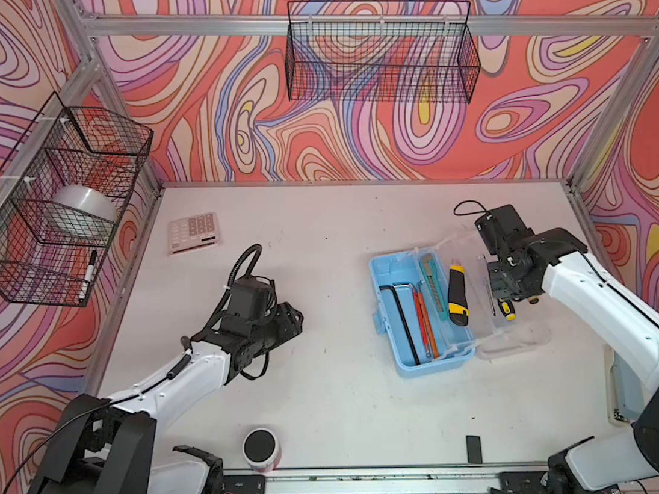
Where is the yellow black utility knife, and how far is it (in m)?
(458, 314), 0.886 m
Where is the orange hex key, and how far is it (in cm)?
(431, 337), 93.6 cm
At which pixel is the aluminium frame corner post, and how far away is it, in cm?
(620, 115), 108.9 cm
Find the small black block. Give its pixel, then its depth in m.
(474, 450), 0.795 m
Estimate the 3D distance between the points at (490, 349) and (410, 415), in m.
0.210
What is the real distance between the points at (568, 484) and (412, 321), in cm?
40.2
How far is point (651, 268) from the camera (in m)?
0.974
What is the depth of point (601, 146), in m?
1.168
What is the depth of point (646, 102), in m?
1.004
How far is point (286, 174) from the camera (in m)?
1.263
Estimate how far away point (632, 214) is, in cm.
103.8
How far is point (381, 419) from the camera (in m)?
0.850
